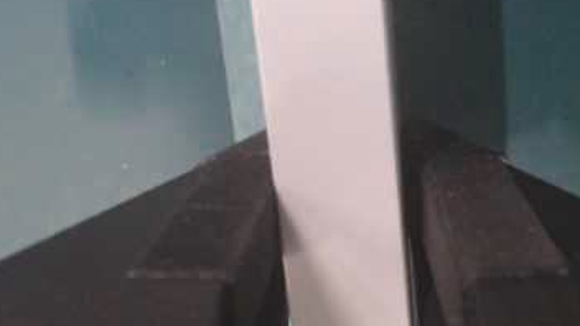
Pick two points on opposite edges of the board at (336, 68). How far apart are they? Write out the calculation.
Actual size ≈ 1.5 cm
Edges: (259, 76), (389, 64)
Size in the image = √((389 − 259)² + (76 − 64)²) = 131 px
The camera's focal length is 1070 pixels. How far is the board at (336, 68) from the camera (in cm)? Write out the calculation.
Depth = focal length × actual size ÷ size in the image = 1070 × 1.5 ÷ 131 = 12.3 cm
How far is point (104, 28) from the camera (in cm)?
16.7
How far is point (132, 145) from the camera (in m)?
0.173
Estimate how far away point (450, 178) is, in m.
0.123
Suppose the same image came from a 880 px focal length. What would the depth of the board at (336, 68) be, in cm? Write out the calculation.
Depth = focal length × actual size ÷ size in the image = 880 × 1.5 ÷ 131 = 10.1 cm
